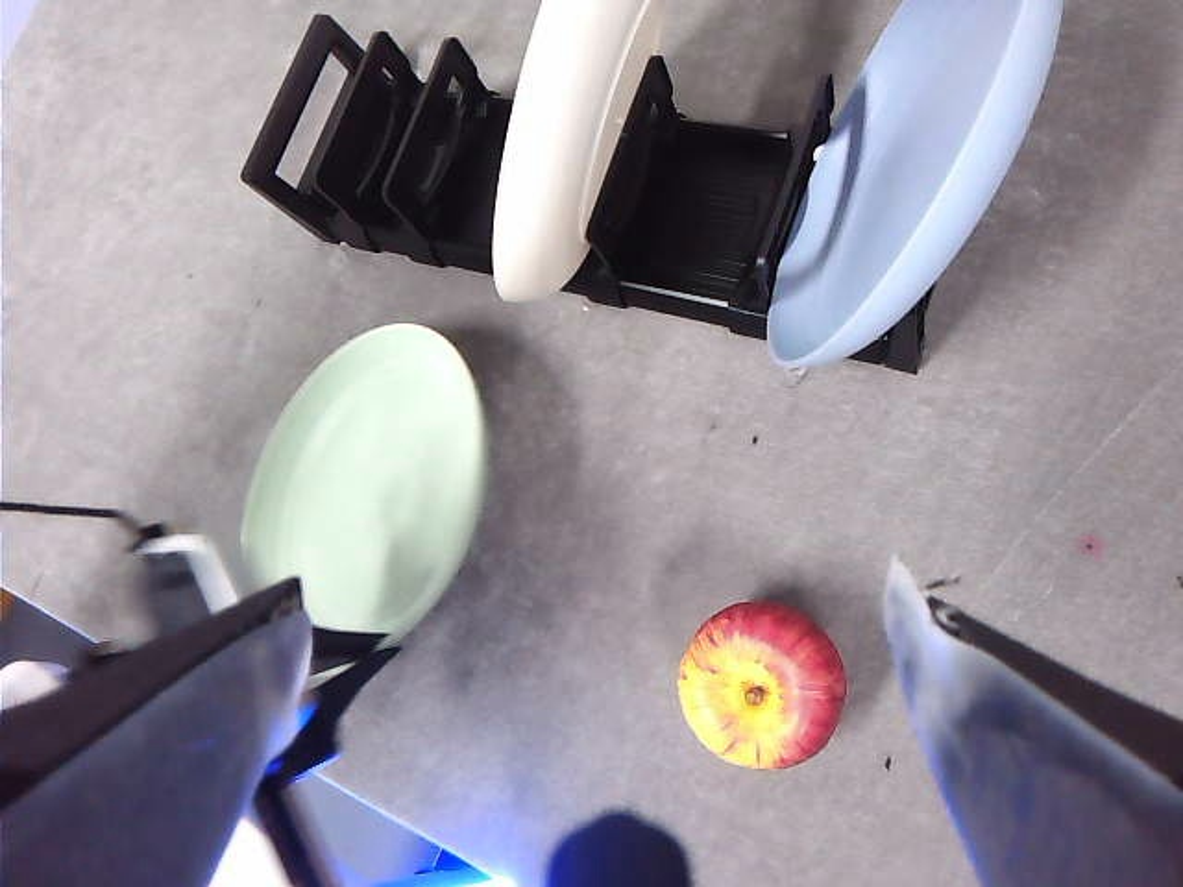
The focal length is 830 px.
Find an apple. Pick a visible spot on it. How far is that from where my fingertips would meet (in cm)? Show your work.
Where the fingertips would meet: pixel (605, 601), depth ≈ 13.4 cm
Apple: pixel (762, 679), depth ≈ 34.8 cm
Forward = object depth − fingertip depth = 34.8 − 13.4 = 21.4 cm
Right of the fingertips ≈ 6.5 cm
Down from the fingertips ≈ 7.4 cm
Total distance = √(forward² + right² + down²) = √(21.4² + 6.5² + 7.4²) = 23.6 cm
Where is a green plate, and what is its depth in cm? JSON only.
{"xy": [366, 488], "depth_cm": 50.6}
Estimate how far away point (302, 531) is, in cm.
50.7
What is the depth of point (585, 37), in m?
0.31
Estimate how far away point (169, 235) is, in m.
0.62
